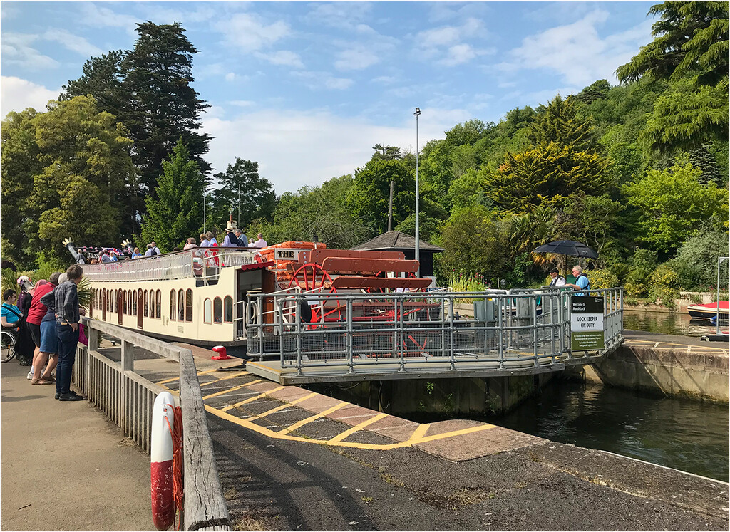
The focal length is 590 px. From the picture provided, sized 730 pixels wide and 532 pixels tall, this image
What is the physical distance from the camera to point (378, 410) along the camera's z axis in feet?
38.8

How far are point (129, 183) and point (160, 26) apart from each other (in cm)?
2058

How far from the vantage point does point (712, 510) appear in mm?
4668

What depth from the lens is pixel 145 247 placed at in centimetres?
6056

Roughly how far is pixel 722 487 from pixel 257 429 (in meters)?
4.87

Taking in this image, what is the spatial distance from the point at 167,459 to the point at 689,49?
32589 mm

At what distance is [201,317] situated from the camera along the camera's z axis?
650 inches

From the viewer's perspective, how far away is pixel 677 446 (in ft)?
37.7

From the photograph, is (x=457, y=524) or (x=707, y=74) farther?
(x=707, y=74)

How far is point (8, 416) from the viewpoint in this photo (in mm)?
7758

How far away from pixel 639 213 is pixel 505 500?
5279 cm

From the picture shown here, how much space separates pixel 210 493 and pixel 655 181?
55.5 m

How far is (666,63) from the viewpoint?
30312mm

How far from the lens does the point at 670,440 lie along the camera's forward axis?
11.8 m

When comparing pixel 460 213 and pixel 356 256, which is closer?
pixel 356 256

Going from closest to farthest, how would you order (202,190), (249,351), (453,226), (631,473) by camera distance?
(631,473), (249,351), (453,226), (202,190)

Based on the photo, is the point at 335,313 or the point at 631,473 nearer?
the point at 631,473

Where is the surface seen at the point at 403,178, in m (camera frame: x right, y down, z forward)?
(4.08, -9.22, 61.56)

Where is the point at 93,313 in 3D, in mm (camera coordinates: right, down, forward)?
(-13536, 2377, 29156)

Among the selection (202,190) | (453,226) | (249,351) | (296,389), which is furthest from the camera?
(202,190)

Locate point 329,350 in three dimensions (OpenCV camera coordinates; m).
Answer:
(-0.63, 1.52, 10.52)

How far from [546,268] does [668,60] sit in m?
19.9

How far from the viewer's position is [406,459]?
596cm
